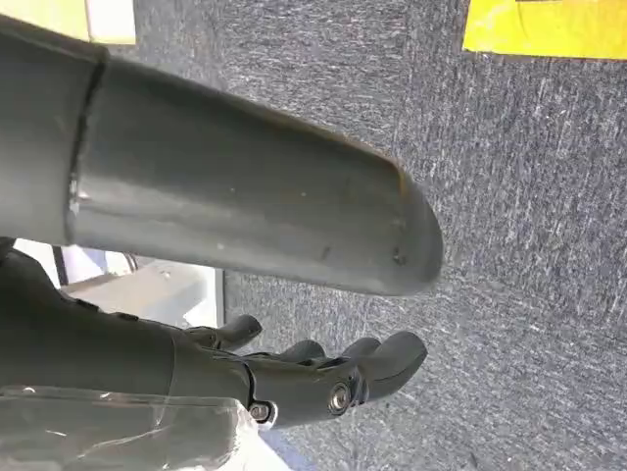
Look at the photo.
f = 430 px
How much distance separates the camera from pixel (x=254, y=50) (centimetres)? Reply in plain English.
It's about 92.2 cm away.

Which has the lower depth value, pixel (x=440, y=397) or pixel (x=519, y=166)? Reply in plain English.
That's pixel (x=519, y=166).

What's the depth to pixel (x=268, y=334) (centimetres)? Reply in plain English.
About 117.3 cm.

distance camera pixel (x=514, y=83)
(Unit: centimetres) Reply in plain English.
Roughly 56.7 cm.

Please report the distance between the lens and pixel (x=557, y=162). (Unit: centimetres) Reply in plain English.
Roughly 55.3 cm.

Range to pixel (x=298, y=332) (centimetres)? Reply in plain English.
It's about 107.4 cm away.

